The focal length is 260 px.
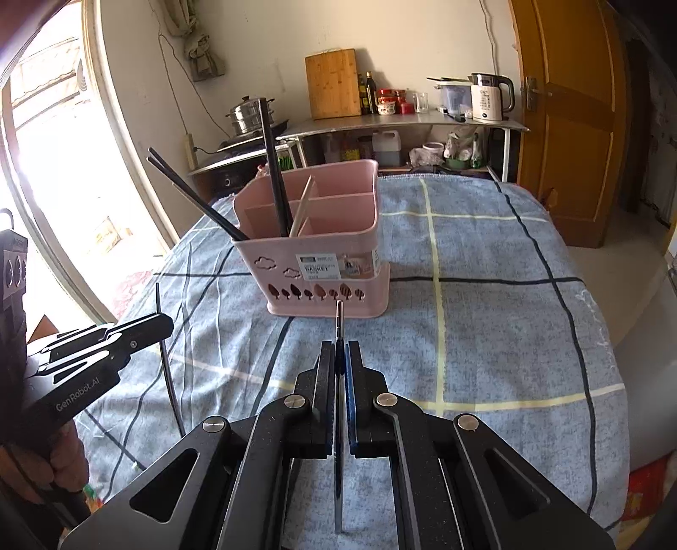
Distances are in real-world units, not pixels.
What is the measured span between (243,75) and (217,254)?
5.231ft

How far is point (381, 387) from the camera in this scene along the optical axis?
0.293 ft

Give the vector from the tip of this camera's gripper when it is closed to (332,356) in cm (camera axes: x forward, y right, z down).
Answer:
(-2.1, -0.3, -0.6)

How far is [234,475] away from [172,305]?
0.393 metres

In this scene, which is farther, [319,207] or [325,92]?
[325,92]

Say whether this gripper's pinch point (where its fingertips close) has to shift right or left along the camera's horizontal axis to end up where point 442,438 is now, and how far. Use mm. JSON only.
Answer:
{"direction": "right", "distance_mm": 30}

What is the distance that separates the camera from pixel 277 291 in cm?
29.5

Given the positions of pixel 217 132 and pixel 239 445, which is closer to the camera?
pixel 239 445

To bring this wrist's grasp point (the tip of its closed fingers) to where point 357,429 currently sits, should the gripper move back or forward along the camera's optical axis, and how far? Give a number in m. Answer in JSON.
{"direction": "back", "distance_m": 0.060}

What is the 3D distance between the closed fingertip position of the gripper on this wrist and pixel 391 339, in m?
0.139

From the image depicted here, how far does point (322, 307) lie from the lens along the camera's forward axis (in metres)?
0.293

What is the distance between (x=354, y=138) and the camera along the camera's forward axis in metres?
1.368

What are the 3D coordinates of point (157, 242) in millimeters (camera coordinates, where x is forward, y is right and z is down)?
(1376, -1155, -270)

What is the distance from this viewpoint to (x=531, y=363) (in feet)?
0.630

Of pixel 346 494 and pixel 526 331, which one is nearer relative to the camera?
pixel 346 494

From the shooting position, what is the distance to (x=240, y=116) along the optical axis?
1.167m

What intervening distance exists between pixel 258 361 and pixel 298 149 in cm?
117.6

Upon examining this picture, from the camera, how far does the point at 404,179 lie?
507 millimetres

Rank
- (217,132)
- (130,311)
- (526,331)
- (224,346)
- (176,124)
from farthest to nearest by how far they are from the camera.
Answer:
(217,132) → (176,124) → (130,311) → (224,346) → (526,331)

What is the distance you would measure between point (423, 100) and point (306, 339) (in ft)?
4.849

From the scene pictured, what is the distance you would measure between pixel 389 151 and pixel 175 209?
1.306 meters

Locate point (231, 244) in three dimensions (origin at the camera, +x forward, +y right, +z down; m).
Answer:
(0.451, -0.194, -0.073)

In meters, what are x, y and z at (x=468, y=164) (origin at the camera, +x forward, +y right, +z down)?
(1.242, 0.755, -0.686)

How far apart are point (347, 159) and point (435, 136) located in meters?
0.565

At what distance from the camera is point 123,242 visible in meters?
2.825

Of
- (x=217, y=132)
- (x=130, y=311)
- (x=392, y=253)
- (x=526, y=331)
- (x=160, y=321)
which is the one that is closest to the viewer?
(x=160, y=321)

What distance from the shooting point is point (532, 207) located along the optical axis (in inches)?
14.69
